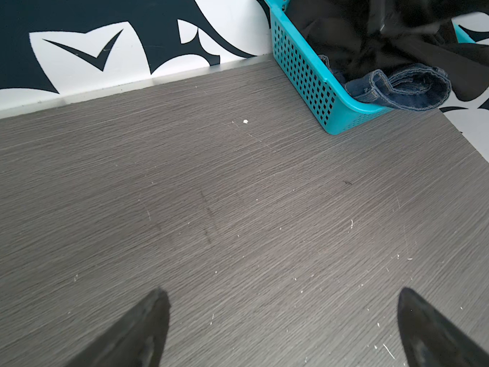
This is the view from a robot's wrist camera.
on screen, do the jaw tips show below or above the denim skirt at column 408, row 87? below
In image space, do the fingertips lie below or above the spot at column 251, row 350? above
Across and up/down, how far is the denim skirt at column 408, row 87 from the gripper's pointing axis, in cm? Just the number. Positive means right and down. (+16.3, -3.4)
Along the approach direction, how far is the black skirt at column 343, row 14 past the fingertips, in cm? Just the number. 37.0
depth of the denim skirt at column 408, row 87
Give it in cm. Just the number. 30.2
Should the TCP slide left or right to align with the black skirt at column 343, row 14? right
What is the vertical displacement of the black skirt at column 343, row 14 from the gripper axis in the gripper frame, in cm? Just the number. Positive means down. -11.6
